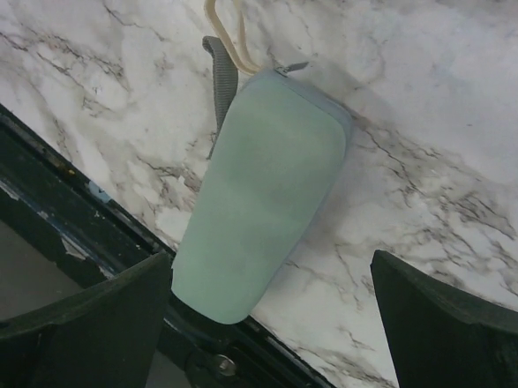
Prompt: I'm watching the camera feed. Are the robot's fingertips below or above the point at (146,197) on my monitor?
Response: Below.

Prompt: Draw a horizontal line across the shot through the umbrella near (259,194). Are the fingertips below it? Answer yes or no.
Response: Yes.

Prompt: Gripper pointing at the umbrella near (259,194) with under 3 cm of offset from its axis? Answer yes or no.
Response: Yes.

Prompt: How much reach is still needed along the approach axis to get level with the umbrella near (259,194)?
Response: 5.3 cm.

